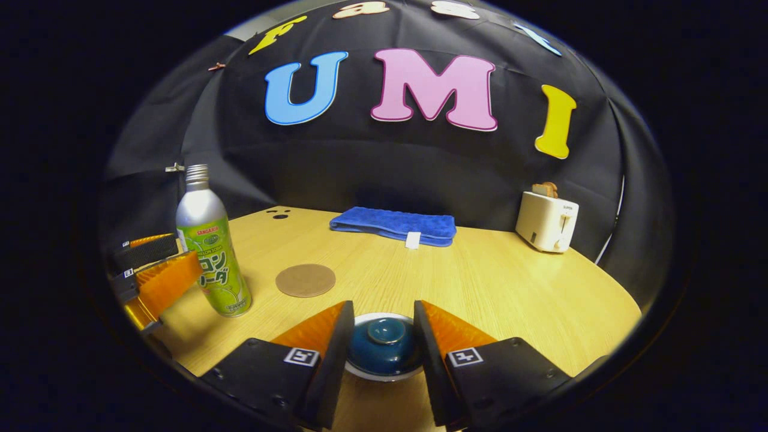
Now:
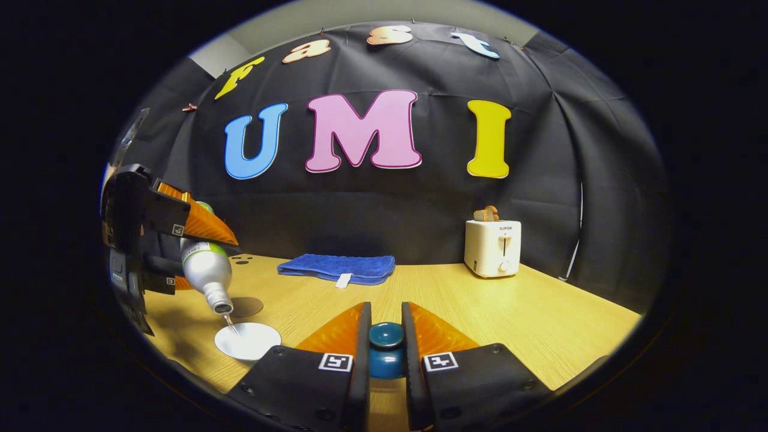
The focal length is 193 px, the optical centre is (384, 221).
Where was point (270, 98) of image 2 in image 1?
[325, 46]
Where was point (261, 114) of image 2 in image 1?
[314, 60]
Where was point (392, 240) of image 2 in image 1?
[450, 199]
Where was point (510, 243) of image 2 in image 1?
[568, 222]
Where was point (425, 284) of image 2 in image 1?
[490, 250]
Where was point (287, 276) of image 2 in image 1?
[342, 233]
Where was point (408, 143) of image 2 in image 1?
[485, 107]
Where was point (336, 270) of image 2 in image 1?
[400, 227]
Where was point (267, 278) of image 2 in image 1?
[320, 237]
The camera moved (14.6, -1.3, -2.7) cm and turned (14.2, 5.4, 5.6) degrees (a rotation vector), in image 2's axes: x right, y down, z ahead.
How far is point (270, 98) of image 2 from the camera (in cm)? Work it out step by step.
Match in image 1: (325, 46)
Lens distortion: too large to triangulate
Depth ~ 51.4 cm
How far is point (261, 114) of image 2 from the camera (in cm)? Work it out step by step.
Match in image 1: (314, 60)
Lens distortion: too large to triangulate
Depth ~ 52.4 cm
